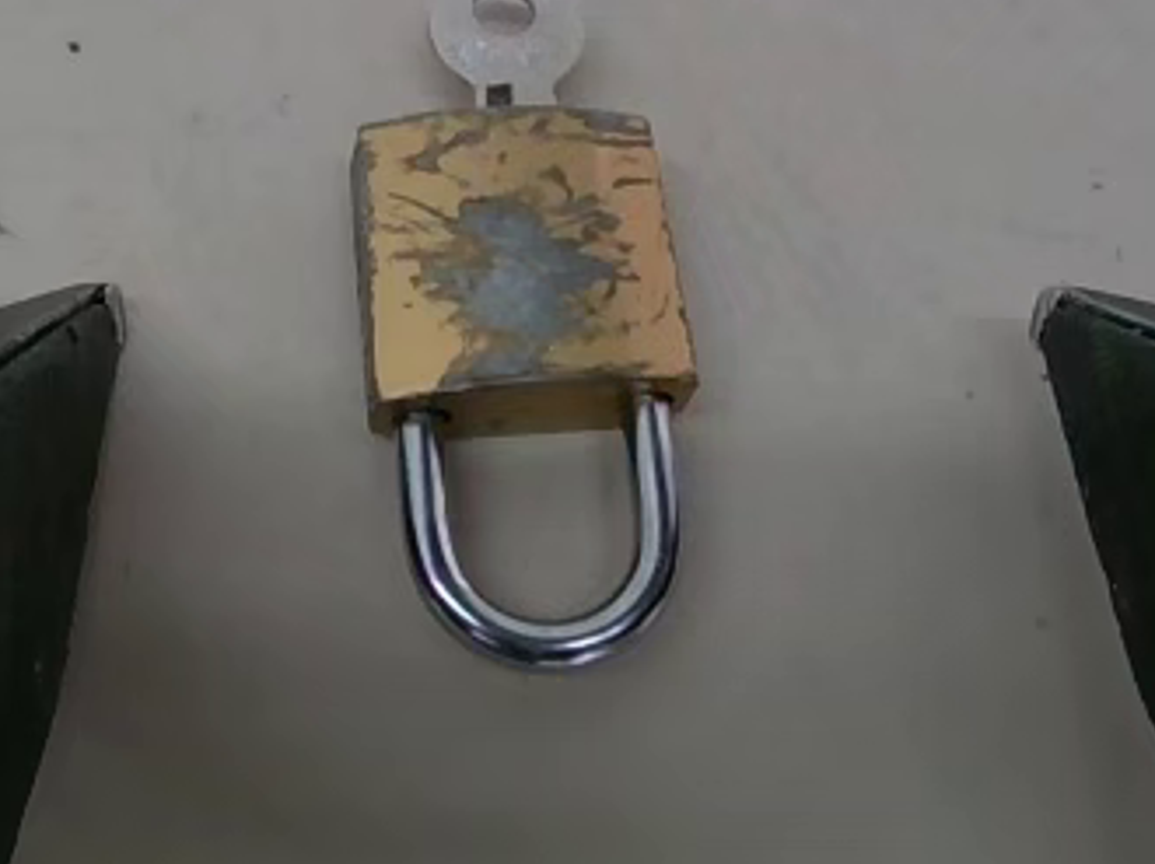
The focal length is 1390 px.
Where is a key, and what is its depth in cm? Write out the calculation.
Location: (505, 43)
Edges: (435, 43), (582, 43)
Size in pixels = 582 - 435 = 147 px
Actual size ~ 1.2 cm
Depth = focal length * actual size / size in pixels = 1390 * 1.2 / 147 = 11.3 cm
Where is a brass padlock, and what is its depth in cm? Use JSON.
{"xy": [526, 295], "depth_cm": 9.7}
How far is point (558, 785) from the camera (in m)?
0.089
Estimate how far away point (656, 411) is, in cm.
9.8
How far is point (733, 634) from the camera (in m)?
0.094
